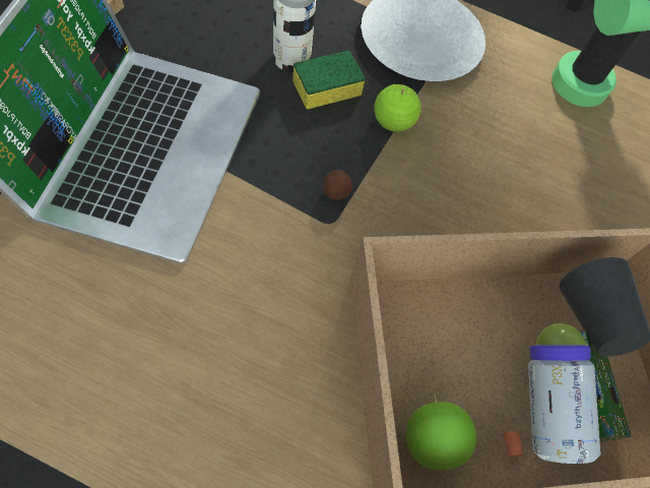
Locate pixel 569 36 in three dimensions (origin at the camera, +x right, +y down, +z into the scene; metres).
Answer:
(0.969, -0.824, 2.249)

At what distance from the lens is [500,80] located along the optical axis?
0.98m

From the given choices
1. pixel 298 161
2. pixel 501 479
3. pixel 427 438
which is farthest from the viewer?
pixel 298 161

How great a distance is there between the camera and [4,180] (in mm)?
721

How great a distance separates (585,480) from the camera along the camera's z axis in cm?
69.6

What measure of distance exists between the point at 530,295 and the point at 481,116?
0.32 m

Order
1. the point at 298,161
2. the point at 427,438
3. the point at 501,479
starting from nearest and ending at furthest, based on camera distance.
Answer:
the point at 427,438 < the point at 501,479 < the point at 298,161

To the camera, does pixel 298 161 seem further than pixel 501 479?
Yes

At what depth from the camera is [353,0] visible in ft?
3.39

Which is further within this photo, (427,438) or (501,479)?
(501,479)

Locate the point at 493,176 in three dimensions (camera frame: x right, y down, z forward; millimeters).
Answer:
(263, -106, 890)

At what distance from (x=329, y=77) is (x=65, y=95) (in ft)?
1.23

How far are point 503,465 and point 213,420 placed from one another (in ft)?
1.17

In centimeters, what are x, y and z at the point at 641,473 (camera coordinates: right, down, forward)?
(39.6, 28.7, 70.6)

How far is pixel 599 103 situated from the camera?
968 mm

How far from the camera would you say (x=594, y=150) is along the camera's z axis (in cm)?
93.2

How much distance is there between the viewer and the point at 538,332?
0.78m

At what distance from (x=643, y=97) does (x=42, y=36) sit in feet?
3.12

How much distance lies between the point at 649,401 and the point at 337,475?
1.397 ft

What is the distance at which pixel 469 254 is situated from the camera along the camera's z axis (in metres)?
0.73

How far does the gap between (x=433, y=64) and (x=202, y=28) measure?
0.39m

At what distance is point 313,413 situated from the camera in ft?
2.32
